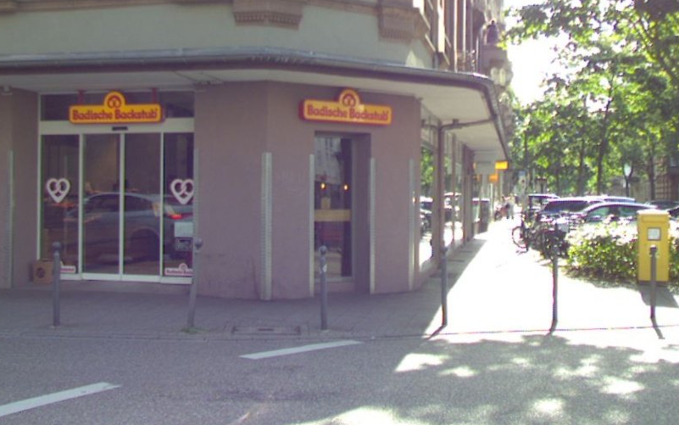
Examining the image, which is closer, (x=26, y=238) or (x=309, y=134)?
(x=309, y=134)

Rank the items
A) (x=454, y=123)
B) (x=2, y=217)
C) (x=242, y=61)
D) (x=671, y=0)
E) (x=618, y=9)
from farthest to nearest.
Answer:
1. (x=618, y=9)
2. (x=454, y=123)
3. (x=671, y=0)
4. (x=2, y=217)
5. (x=242, y=61)

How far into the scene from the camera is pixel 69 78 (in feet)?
37.4

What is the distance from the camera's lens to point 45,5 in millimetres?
12314

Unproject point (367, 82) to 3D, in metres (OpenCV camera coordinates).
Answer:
(0.39, -1.74, 11.58)

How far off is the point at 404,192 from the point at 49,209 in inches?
216

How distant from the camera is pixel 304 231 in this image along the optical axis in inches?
470

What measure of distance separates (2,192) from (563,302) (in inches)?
331

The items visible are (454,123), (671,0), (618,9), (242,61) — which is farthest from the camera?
(618,9)

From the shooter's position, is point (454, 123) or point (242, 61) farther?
point (454, 123)

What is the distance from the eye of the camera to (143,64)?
10.7 metres

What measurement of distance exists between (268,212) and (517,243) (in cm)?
1356

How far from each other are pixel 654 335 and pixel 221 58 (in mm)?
6041

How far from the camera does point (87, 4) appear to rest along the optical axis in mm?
12246

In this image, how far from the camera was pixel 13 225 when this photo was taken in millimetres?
12567

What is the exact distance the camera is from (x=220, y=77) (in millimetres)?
11301

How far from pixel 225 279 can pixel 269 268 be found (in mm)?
642

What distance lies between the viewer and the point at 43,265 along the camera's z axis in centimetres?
1276

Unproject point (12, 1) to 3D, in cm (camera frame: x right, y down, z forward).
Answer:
(-481, -302, 1232)

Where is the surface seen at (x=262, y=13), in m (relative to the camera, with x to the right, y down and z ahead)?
(-1.07, -2.68, 11.61)

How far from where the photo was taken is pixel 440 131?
1690cm

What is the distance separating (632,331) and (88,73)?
750cm
